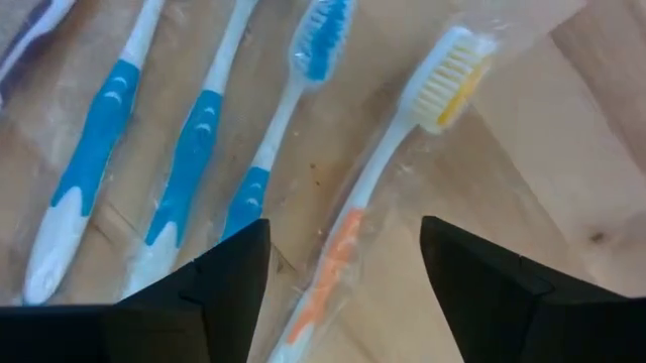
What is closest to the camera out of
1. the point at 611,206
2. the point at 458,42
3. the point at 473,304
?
the point at 473,304

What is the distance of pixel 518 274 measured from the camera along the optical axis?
0.223 ft

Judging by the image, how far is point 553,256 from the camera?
0.125m

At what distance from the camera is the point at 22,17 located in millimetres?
109

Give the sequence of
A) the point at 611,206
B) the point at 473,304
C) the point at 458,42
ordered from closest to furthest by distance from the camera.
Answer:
the point at 473,304
the point at 458,42
the point at 611,206

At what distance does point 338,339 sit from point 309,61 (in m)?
0.113

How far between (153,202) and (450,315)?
0.112 m

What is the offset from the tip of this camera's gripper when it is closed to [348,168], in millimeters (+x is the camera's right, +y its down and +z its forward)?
(0, -22, 12)

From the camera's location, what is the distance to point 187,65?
0.371 ft

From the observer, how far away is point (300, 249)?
130 mm

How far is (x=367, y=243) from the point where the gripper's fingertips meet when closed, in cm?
2.1

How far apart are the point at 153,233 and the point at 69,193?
3.3 cm

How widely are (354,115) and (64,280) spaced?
0.140m

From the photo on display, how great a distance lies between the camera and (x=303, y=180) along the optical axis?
0.400ft

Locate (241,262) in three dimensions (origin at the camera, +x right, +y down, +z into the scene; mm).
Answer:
(-18, 19, 75)

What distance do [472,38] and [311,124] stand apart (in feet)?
0.188

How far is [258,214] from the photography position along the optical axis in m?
0.124

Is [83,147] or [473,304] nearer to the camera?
[473,304]

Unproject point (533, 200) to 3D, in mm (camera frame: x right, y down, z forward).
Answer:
(78, 8, 120)

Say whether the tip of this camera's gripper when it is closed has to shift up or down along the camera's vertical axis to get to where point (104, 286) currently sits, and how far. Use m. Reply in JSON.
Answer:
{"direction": "down", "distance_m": 0.028}

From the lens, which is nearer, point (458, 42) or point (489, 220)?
point (458, 42)

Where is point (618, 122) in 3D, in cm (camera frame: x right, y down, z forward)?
(10.0, -1.9, 11.0)

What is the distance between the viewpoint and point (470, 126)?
0.114 meters

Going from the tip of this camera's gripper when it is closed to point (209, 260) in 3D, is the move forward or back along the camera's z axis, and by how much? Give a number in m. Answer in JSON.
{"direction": "back", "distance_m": 0.036}

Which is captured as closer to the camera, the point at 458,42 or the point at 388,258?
the point at 458,42

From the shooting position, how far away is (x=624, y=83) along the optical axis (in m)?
0.107
